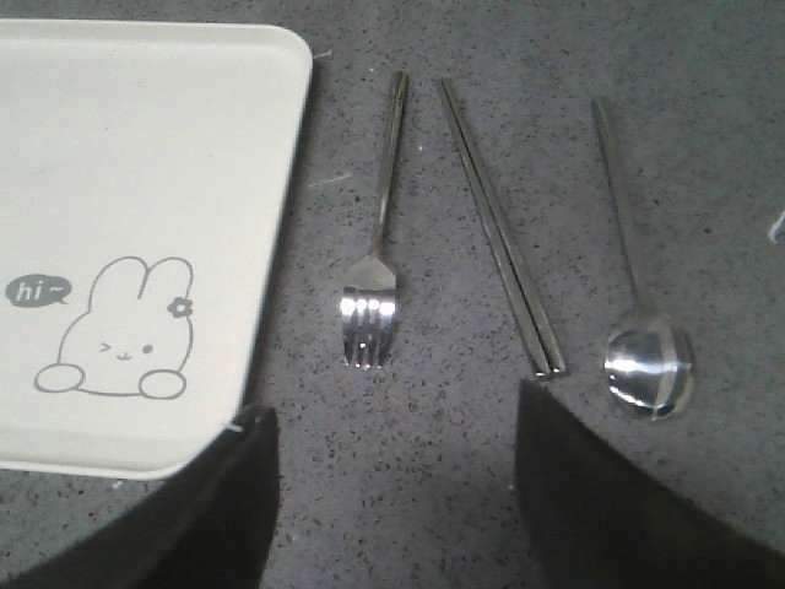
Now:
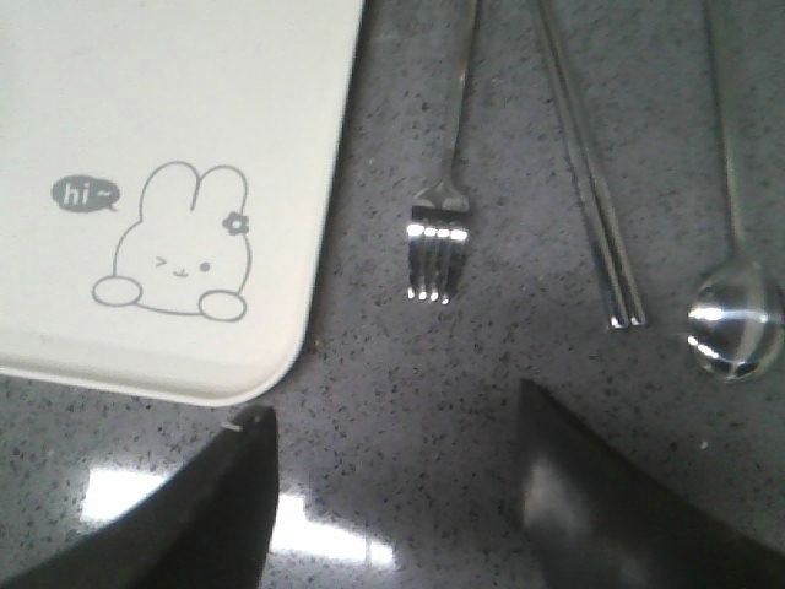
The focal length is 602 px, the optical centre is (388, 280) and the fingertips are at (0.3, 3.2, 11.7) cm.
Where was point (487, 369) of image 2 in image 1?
[422, 427]
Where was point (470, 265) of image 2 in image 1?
[402, 331]
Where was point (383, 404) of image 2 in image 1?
[320, 470]
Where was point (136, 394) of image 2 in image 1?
[70, 473]
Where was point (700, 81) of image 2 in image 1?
[595, 167]
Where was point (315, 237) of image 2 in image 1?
[254, 314]
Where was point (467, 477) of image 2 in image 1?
[407, 539]
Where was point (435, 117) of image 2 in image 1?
[367, 207]
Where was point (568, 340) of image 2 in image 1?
[497, 393]
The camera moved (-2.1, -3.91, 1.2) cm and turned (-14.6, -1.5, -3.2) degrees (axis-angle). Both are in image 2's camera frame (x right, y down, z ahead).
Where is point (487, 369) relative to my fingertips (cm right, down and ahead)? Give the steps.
In image 1: (422, 427)
Lens distortion: small
Corrected for the turn = (422, 427) rotated by (14.6, 1.5, 3.2) degrees = (433, 273)
Parallax in y = 273 − 369 = -96 px
Pixels from centre = 273 − 280 = -7 px
Depth = (focal length × move down − pixels from centre × move ahead) / parallax = (602 × (-3.91) − (-7) × 1.2) / (-96) = (-2353.82 − (-8.4)) / (-96) = -2345.42 / (-96) = 24.4 cm
Right of the camera = (x − centre x) × depth / focal length = (487 − 388) × 24.4 / 602 = 4.0 cm
Down from the camera = (y − centre y) × depth / focal length = (369 − 280) × 24.4 / 602 = 3.6 cm
From the fingertips = (right, down, depth) − fingertips = (4.0, 3.6, 24.4) − (0.3, 3.2, 11.7) = (3.7, 0.4, 12.7) cm
Between the fingers? no
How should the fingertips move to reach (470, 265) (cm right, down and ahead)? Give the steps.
In image 1: (402, 331)
Lens distortion: small
Corrected for the turn = (402, 331) rotated by (14.6, 1.5, 3.2) degrees = (420, 178)
Parallax in y = 178 − 265 = -87 px
Pixels from centre = 178 − 280 = -102 px
Depth = (focal length × move down − pixels from centre × move ahead) / parallax = (602 × (-3.91) − (-102) × 1.2) / (-87) = (-2353.82 − (-122.4)) / (-87) = -2231.42 / (-87) = 25.6 cm
Right of the camera = (x − centre x) × depth / focal length = (470 − 388) × 25.6 / 602 = 3.5 cm
Down from the camera = (y − centre y) × depth / focal length = (265 − 280) × 25.6 / 602 = -0.6 cm
From the fingertips = (right, down, depth) − fingertips = (3.5, -0.6, 25.6) − (0.3, 3.2, 11.7) = (3.2, -3.8, 13.9) cm
Between the fingers? no
